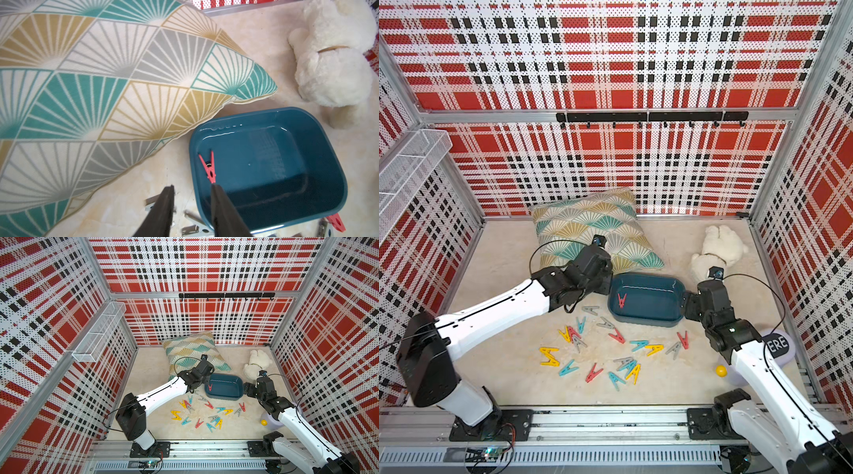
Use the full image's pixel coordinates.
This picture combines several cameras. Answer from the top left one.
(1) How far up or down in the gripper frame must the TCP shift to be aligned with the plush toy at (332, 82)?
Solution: Shift 32 millimeters up to line up.
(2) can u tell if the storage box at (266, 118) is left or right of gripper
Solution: From what I can see, right.
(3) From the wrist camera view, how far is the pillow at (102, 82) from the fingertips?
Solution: Close to 142 millimeters.
